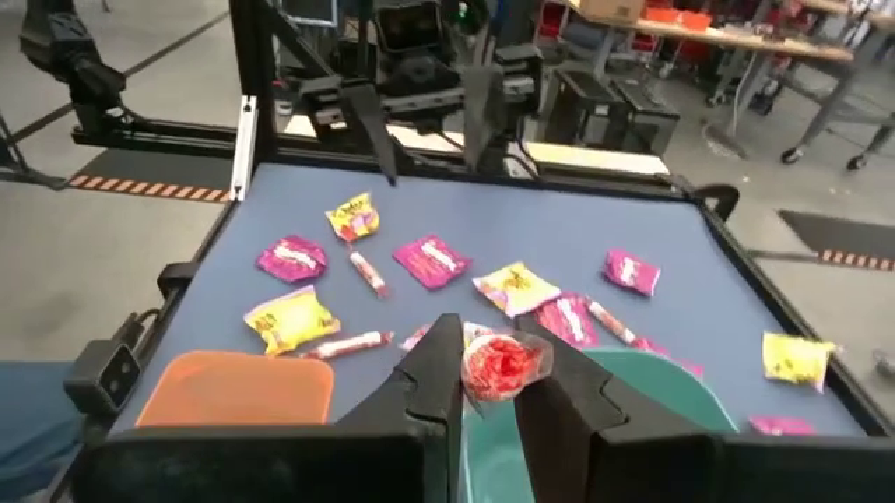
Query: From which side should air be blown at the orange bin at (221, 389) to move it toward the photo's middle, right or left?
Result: left
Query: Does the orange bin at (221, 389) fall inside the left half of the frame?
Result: yes
